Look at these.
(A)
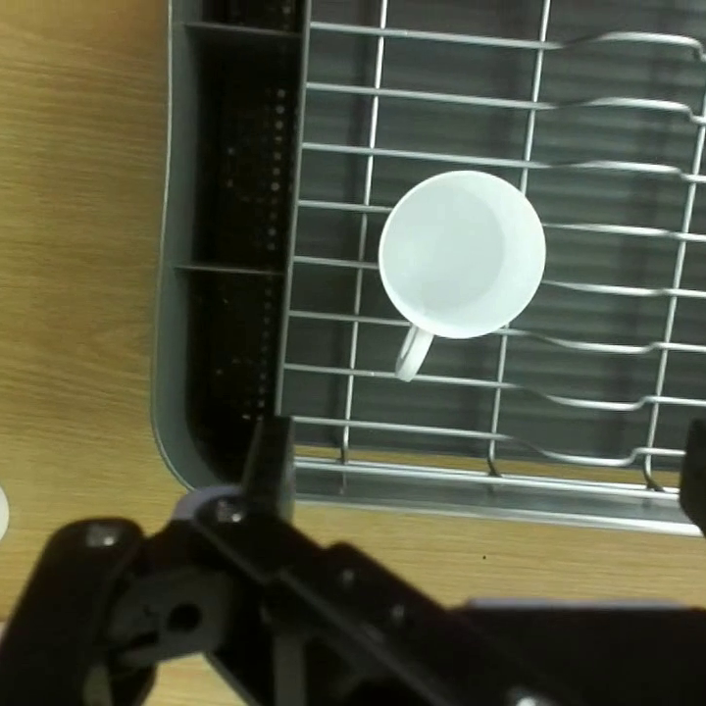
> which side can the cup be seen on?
right
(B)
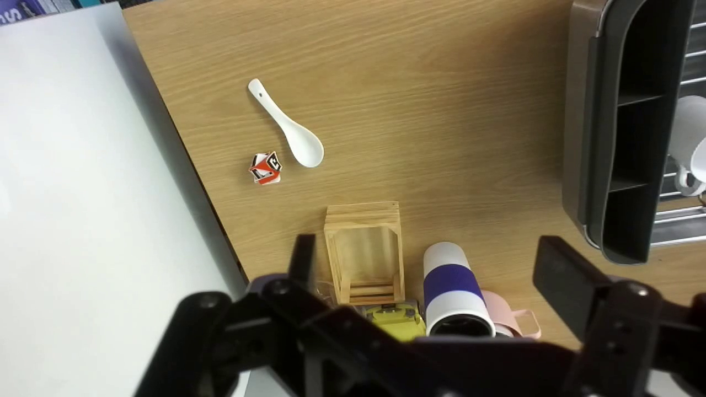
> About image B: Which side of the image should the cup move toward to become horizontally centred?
left
